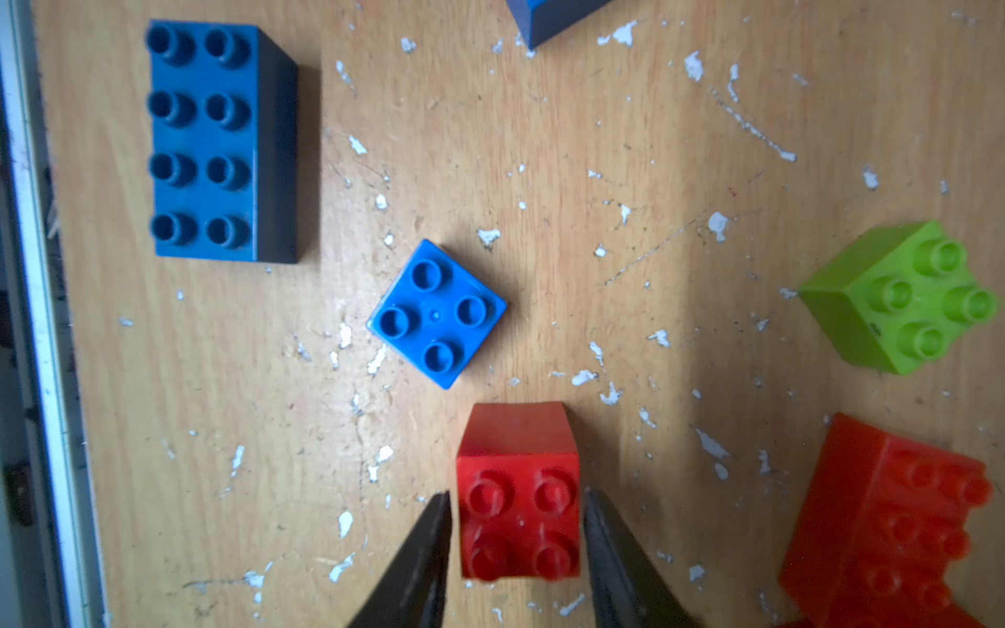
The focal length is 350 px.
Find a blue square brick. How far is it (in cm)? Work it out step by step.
Pixel: (437, 312)
Edges: (394, 282), (479, 347)
Span in pixels = √((479 − 394)² + (347 − 282)²) = 107 px
Physical span ≈ 3.1 cm
Distance from the camera = focal length × physical span / span in pixels = 350 × 3.1 / 107 = 10.1 cm
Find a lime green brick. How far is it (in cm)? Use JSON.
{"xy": [895, 299], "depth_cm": 10.1}
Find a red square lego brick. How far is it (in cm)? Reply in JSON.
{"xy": [518, 454], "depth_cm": 8.8}
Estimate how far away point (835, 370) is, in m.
0.12
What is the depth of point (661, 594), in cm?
6.4
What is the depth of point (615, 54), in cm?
11.5
